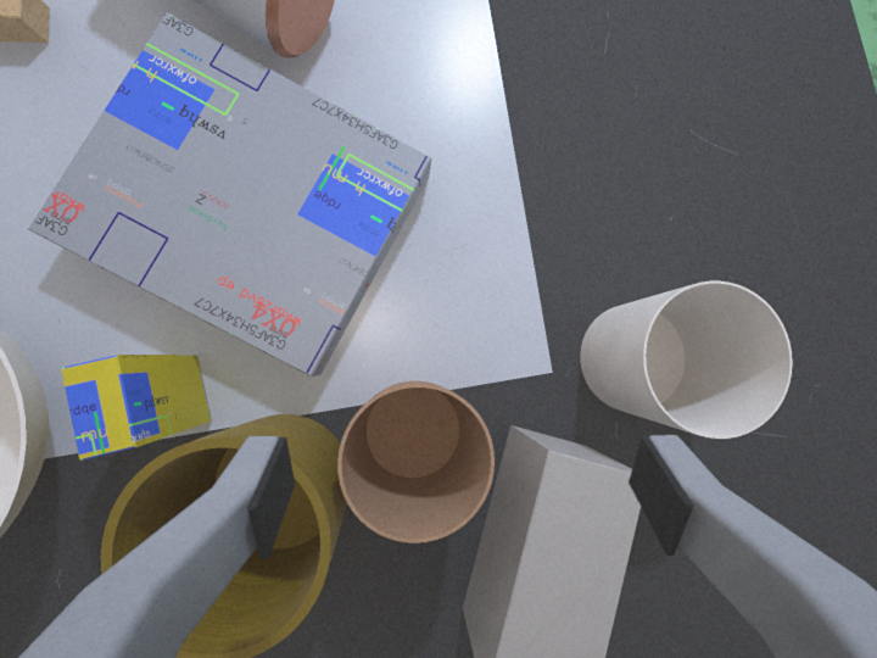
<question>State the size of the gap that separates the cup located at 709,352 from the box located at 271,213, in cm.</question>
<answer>14</answer>
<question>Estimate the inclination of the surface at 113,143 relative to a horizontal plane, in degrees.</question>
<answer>0</answer>
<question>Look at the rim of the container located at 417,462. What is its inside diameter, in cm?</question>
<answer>7</answer>
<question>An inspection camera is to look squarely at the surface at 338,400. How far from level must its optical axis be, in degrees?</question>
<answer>90</answer>
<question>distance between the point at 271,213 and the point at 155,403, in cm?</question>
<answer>12</answer>
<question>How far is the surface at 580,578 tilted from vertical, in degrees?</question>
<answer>90</answer>
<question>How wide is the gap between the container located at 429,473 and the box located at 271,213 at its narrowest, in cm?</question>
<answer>3</answer>
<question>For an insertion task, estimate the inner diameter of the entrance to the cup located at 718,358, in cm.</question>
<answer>7</answer>
